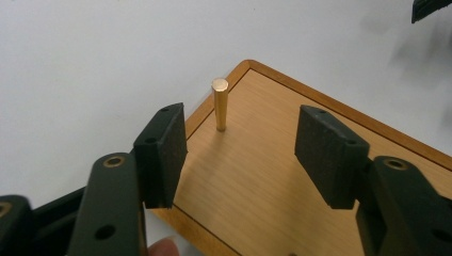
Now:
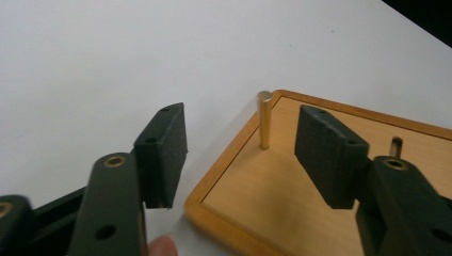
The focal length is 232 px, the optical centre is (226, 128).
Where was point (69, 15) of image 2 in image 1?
[29, 38]
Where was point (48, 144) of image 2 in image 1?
[12, 156]
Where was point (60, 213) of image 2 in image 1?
on the gripper
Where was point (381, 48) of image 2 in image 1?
out of view
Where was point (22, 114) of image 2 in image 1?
out of view
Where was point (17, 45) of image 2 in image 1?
out of view
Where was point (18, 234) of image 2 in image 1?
on the gripper
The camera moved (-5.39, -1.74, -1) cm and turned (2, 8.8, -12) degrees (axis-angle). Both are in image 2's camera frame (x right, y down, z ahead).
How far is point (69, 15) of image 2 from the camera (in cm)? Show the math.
Same point in image 1: (29, 38)
Lens distortion: small
Without the rotation = (29, 38) rotated by (-2, -8.8, 12) degrees = (-10, -14)
Parallax in x = -10 - 69 = -79 px
Pixels from centre = -10 - 226 = -236 px
Depth = (focal length * move right - pixels from centre * move ahead) / parallax = (232 * (-5.39) - (-236) * (-1)) / (-79) = (-1250.48 - 236) / (-79) = -1486.48 / (-79) = 18.8 cm
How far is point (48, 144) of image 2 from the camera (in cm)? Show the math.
Same point in image 1: (12, 156)
Lens distortion: small
Without the rotation = (12, 156) rotated by (-2, -8.8, 12) degrees = (-68, 112)
Parallax in x = -68 - 48 = -116 px
Pixels from centre = -68 - 226 = -294 px
Depth = (focal length * move right - pixels from centre * move ahead) / parallax = (232 * (-5.39) - (-294) * (-1)) / (-116) = (-1250.48 - 294) / (-116) = -1544.48 / (-116) = 13.3 cm
